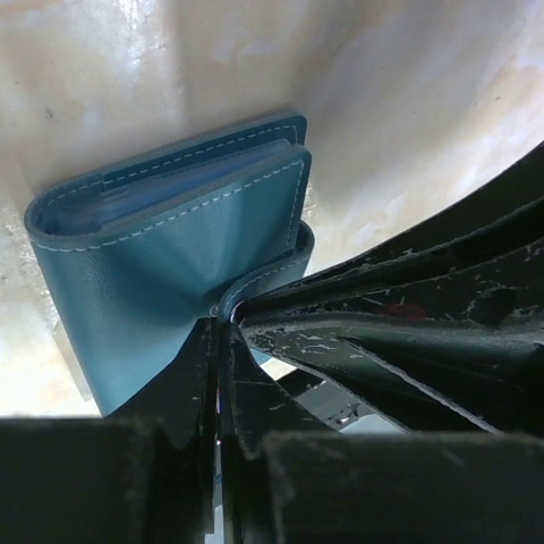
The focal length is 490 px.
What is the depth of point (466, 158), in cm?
20.2
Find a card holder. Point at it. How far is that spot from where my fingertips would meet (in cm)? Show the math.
Where the fingertips would meet: pixel (216, 335), depth: about 14.9 cm
Card holder: pixel (170, 235), depth: about 11.6 cm
Ahead = object depth - fingertip depth = 11.6 - 14.9 = -3.3 cm
Right of the fingertips: about -1.1 cm
Down from the fingertips: about -2.8 cm
Straight-line distance = sqrt(ahead^2 + right^2 + down^2) = sqrt((-3.3)^2 + (-1.1)^2 + (-2.8)^2) = 4.5 cm
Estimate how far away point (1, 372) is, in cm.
15.1
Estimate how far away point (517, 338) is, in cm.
8.9
